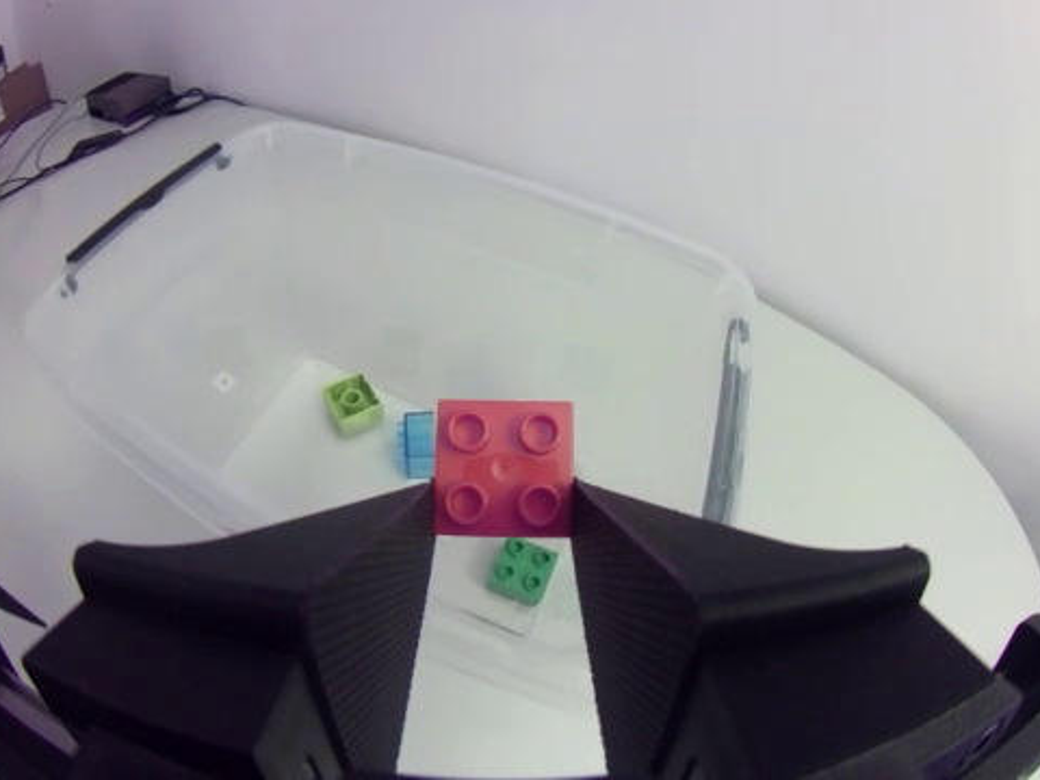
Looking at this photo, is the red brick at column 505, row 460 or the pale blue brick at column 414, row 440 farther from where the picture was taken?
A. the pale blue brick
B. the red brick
A. the pale blue brick

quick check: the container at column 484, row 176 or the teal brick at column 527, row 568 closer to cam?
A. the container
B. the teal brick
A. the container

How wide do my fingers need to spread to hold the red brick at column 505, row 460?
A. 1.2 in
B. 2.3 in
A. 1.2 in

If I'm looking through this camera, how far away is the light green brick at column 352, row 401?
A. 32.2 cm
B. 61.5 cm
A. 32.2 cm

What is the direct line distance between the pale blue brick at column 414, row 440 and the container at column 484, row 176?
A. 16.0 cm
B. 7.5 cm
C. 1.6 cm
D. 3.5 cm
A. 16.0 cm

